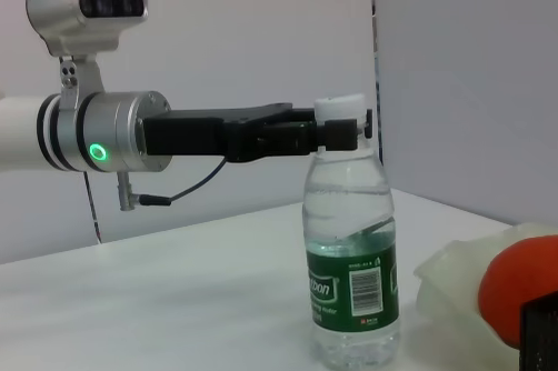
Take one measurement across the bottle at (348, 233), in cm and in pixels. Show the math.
Real size ≈ 5.8 cm
Edge pixels: (304, 237), (394, 230)
Apparent size = √((394 - 304)² + (237 - 230)²) = 90 px
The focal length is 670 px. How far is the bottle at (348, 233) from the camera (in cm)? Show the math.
Distance = focal length · real size / apparent size = 670 · 5.8 / 90 = 43.2 cm
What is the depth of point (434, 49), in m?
0.777
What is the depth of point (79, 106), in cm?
49.4
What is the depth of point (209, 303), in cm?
62.3
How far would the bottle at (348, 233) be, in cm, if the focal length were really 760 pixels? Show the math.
Distance = focal length · real size / apparent size = 760 · 5.8 / 90 = 49.0 cm
